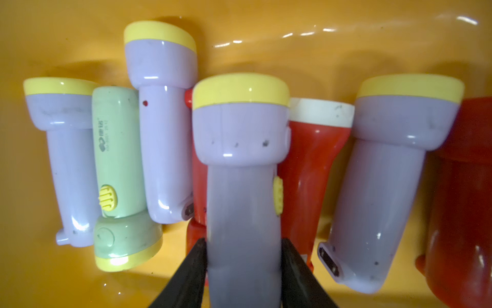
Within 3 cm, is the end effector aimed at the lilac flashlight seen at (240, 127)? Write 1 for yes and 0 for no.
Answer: 0
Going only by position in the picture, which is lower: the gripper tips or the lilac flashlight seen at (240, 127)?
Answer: the gripper tips
